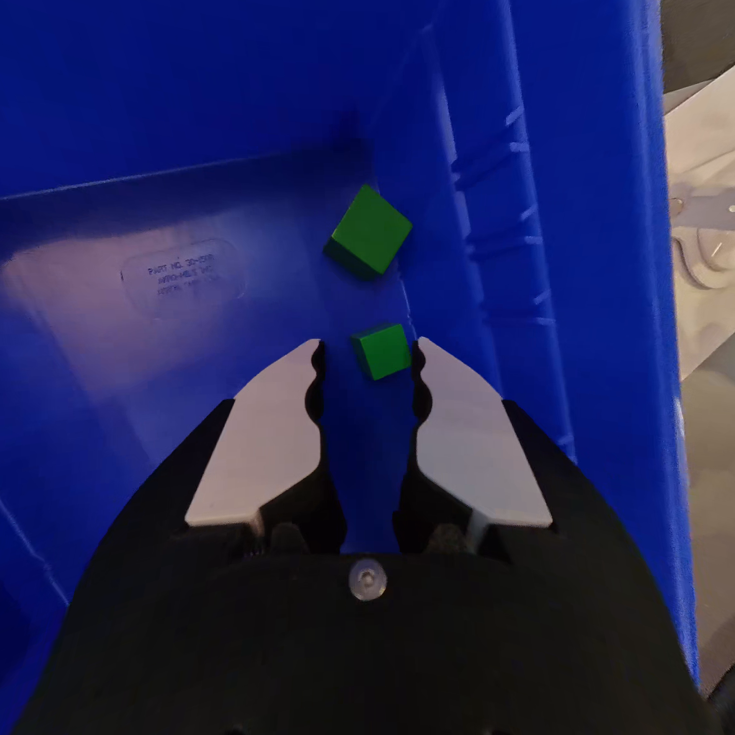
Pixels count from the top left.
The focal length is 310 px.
nearer to lens (point 601,127 / the blue box near 167,119): Point 601,127.
point 75,238 z distance from camera: 4.5 in.
point 0,685 camera depth: 4.0 in.
